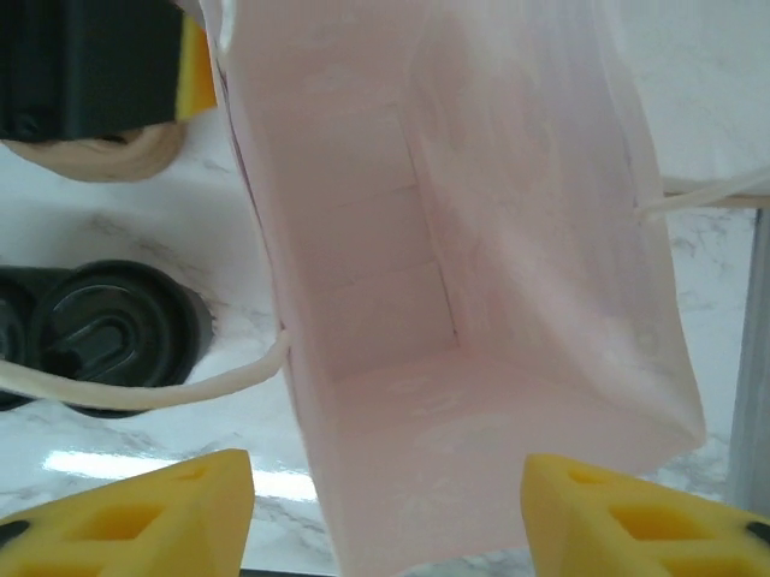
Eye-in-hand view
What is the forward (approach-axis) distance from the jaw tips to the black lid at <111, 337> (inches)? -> about 5.8 in
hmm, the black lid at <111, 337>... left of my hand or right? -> left
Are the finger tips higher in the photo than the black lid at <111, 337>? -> no
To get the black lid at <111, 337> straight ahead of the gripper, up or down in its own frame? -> down
